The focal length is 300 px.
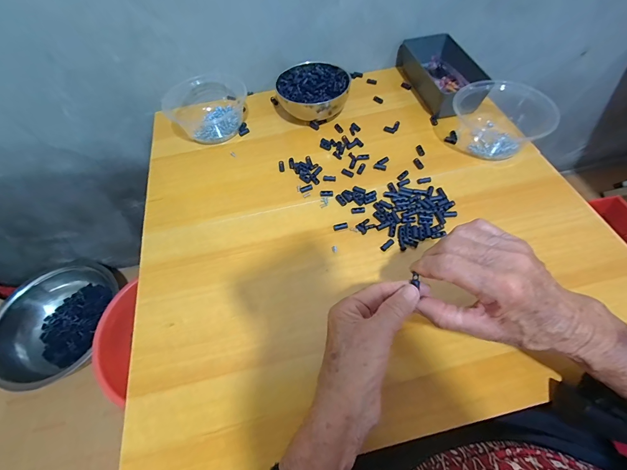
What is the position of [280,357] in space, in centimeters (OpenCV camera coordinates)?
(-3.6, 12.9, 32.2)

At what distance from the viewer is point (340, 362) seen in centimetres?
22.7

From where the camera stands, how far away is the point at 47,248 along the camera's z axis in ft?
2.743

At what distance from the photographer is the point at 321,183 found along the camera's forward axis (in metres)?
0.453

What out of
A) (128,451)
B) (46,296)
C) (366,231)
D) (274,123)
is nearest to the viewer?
(128,451)

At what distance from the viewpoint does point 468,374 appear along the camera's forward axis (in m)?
0.310

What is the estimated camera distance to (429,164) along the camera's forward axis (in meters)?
0.460

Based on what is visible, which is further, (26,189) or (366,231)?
(26,189)

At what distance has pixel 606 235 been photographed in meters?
0.384

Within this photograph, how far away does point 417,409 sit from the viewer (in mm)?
294

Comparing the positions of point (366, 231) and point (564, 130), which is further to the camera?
point (564, 130)

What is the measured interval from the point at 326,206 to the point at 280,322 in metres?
0.173

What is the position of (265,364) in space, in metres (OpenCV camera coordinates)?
(-0.050, 0.137, 0.322)

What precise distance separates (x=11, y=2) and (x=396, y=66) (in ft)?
2.009

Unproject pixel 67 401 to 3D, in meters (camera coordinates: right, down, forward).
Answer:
(-0.607, 0.411, 0.749)

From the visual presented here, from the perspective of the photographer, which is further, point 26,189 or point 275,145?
point 26,189

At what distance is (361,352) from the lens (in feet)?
0.742

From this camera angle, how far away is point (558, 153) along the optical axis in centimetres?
102.4

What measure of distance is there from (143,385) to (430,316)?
11.70 inches

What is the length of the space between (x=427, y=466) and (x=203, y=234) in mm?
363

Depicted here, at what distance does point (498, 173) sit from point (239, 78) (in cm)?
47.0

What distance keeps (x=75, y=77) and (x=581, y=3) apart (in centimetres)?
96.6

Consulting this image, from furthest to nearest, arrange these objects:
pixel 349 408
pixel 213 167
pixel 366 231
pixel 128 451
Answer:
pixel 213 167 → pixel 366 231 → pixel 128 451 → pixel 349 408
